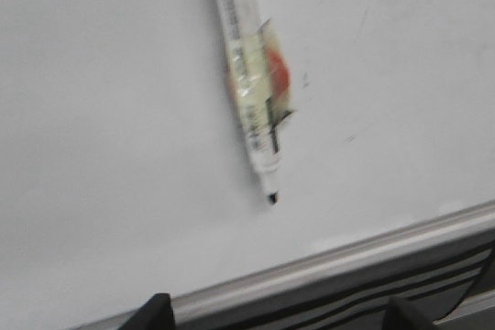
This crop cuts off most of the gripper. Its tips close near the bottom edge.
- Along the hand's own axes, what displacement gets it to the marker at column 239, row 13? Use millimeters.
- left: 15 millimeters; up: 78 millimeters; forward: 121 millimeters
